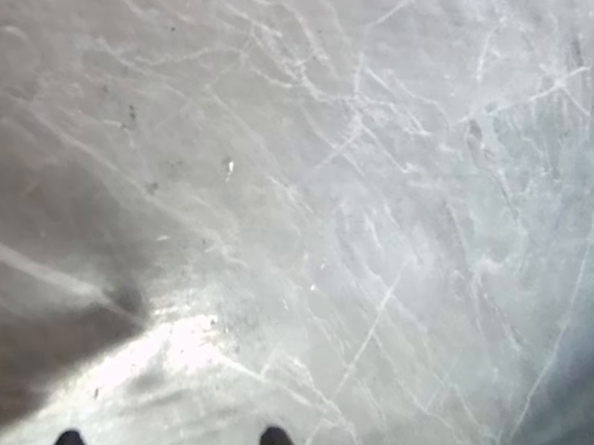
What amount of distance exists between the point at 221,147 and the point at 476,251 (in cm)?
10.0

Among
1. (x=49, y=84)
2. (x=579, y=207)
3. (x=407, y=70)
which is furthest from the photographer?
(x=579, y=207)

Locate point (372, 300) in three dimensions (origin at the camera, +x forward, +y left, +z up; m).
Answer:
(0.156, -0.019, -0.020)

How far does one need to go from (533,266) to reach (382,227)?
7.7 centimetres

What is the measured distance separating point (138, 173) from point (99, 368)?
0.133 feet

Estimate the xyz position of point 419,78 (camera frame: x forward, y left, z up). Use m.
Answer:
(0.147, -0.031, 0.037)

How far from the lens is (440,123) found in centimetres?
15.6

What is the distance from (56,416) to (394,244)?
3.84 inches

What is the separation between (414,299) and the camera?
16.7 centimetres

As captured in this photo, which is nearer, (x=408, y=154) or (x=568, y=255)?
(x=408, y=154)

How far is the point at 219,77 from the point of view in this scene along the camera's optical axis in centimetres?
10.9

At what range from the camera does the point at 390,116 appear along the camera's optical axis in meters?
0.143

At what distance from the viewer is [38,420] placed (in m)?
0.102

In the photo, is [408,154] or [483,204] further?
[483,204]

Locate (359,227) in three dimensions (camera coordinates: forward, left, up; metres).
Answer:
(0.146, -0.015, -0.001)

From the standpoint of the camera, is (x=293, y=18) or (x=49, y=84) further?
(x=293, y=18)

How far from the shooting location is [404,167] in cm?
15.1

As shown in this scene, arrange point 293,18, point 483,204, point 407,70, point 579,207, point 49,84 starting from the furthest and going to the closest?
point 579,207 > point 483,204 > point 407,70 > point 293,18 > point 49,84

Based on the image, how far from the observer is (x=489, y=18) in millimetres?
159

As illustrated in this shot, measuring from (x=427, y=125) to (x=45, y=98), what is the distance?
0.104m

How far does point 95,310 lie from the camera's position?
0.104m

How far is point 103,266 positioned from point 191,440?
0.164 ft

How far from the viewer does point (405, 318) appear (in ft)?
0.547
